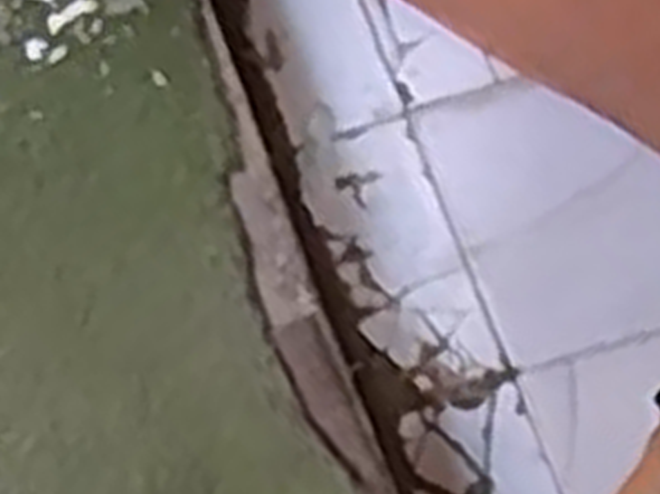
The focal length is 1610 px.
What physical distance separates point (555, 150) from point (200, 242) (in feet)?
1.27

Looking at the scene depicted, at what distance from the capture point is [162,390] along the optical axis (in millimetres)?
1441

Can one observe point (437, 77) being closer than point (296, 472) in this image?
No

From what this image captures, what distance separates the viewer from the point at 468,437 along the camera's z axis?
152.2 centimetres

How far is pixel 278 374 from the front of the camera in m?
1.46

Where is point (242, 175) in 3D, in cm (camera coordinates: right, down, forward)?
(-8.3, -6.8, 154.1)

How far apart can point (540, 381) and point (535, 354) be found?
3.0 cm

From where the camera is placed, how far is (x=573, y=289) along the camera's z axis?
1.60 m

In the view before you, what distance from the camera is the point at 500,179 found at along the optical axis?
165.1 cm

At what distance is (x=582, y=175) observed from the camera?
164.5 cm

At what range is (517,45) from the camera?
5.423 feet

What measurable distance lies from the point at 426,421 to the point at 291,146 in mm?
321

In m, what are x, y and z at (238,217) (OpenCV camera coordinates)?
(-0.087, -0.027, 1.522)

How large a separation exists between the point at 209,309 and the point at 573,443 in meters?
0.36

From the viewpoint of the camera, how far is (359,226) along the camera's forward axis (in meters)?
1.61

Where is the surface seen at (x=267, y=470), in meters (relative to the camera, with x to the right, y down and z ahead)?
(-0.055, 0.197, 1.412)

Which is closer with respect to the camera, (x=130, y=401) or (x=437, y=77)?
(x=130, y=401)

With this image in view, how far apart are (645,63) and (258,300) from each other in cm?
43.4

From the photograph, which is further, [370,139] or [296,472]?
[370,139]

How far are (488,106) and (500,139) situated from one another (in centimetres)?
4.0

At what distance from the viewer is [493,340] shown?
1576 mm
